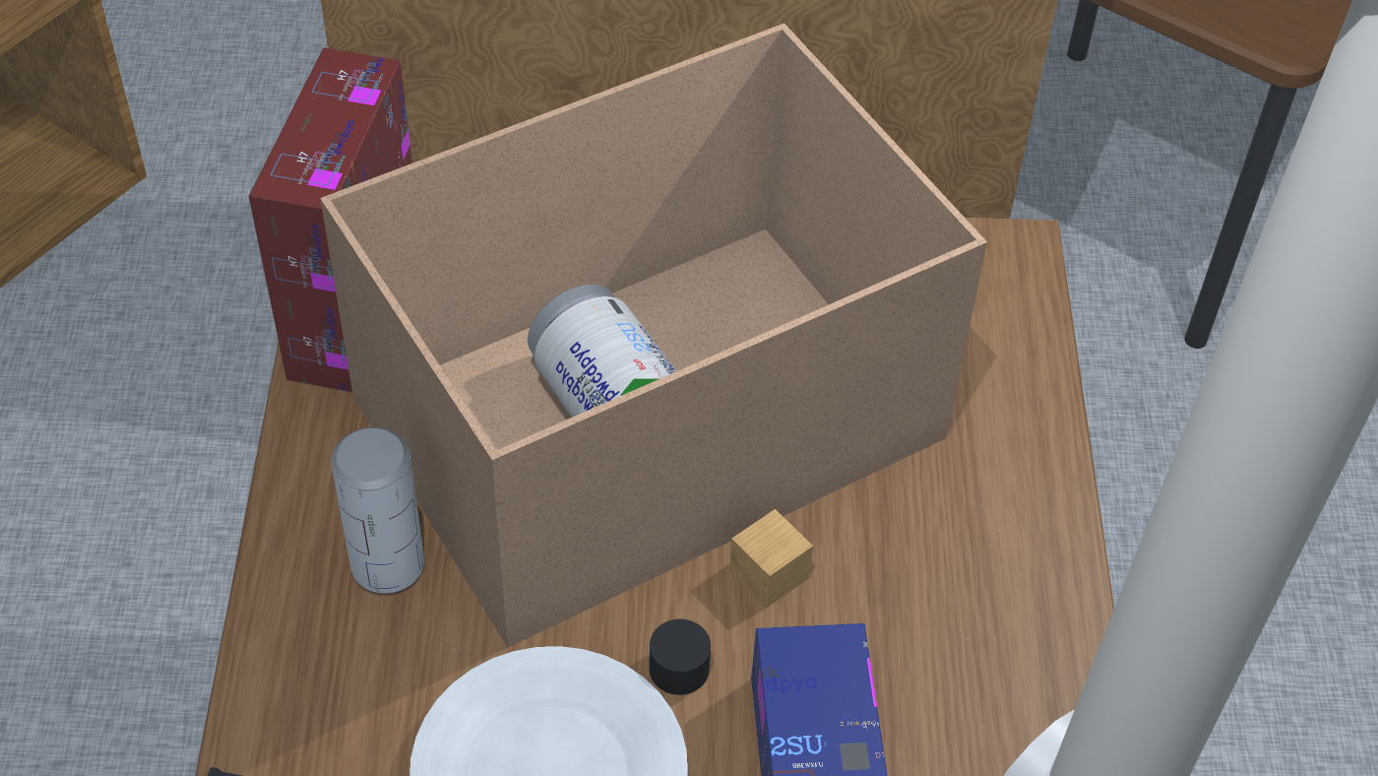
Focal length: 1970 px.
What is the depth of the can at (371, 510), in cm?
133.0
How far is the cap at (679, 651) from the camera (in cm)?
135.8
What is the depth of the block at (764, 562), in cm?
142.6
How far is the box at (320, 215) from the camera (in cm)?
150.5
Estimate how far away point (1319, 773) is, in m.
2.084
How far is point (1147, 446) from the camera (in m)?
2.354
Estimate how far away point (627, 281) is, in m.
1.602
